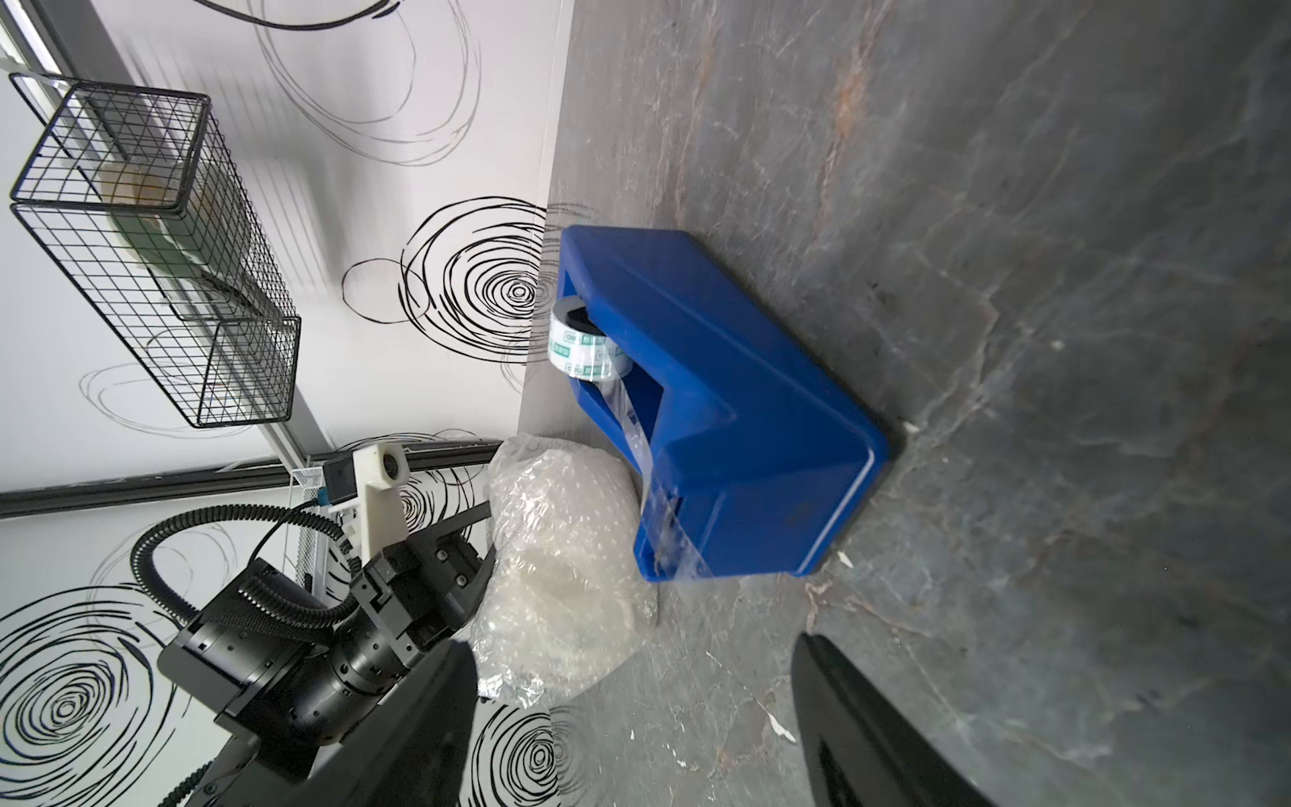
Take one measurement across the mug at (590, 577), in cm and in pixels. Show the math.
Real size ≈ 9.3 cm
Opposite edges: (495, 567), (648, 583)
Apparent size = sqrt((648 - 495)^2 + (583 - 567)^2) = 154 px
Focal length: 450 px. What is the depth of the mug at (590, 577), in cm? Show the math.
Distance from the camera = focal length * real size / apparent size = 450 * 9.3 / 154 = 27.2 cm
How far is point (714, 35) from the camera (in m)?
0.200
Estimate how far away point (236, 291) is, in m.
0.424
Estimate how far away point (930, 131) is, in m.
0.114
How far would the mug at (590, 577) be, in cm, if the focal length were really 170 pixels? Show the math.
Distance from the camera = focal length * real size / apparent size = 170 * 9.3 / 154 = 10.3 cm
